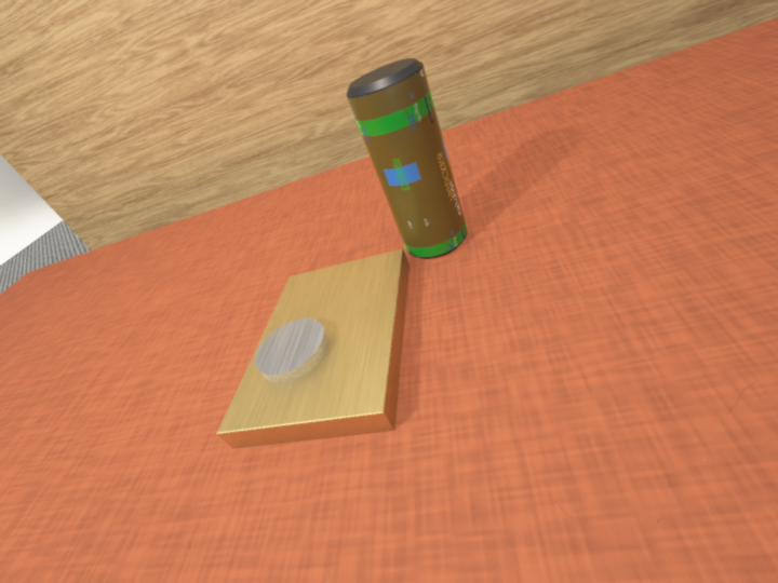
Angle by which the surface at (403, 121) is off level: 90 deg
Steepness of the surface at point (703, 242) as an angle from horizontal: 0 deg
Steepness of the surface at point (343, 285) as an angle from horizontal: 0 deg
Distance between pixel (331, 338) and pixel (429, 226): 11 cm
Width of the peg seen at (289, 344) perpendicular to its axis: 5 cm
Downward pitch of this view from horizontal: 35 deg
